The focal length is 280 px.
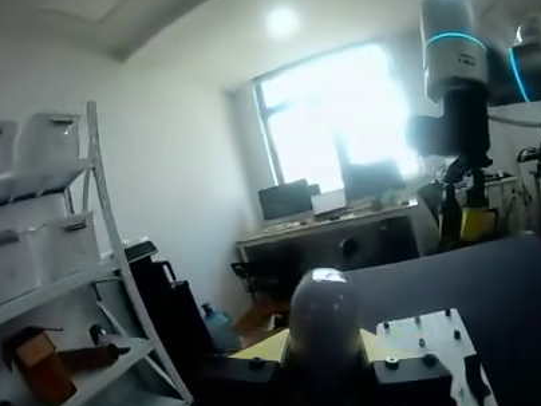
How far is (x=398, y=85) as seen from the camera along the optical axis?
2.609 meters

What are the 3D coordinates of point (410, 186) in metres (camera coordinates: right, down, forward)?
(1.427, -0.185, 2.649)

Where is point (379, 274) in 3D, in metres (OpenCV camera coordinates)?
(0.314, 0.206, 0.757)

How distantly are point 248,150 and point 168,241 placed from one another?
1.677 m

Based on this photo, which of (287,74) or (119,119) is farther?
(287,74)

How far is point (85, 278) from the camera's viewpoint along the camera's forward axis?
0.971 meters

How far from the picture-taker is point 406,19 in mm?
2224

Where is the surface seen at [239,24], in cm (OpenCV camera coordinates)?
(-33.7, -151.8, 206.6)

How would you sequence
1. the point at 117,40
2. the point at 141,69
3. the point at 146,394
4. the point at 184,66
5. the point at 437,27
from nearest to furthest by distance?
the point at 437,27 → the point at 146,394 → the point at 117,40 → the point at 141,69 → the point at 184,66

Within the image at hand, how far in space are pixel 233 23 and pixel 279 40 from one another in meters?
0.598

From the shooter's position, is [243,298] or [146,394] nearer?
[146,394]

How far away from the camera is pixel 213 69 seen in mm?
2724

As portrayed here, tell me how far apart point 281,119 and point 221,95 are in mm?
798

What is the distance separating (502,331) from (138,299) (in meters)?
1.361

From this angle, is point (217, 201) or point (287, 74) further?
point (287, 74)

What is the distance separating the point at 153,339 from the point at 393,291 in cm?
114.1

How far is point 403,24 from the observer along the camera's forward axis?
2.325 meters

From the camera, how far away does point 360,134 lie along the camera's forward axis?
2855mm

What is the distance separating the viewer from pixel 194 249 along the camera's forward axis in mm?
2339

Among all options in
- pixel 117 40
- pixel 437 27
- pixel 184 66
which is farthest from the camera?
pixel 184 66

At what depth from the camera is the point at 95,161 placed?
3.729 feet

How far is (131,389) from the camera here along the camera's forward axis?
1357 millimetres

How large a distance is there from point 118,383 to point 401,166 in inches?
122.37
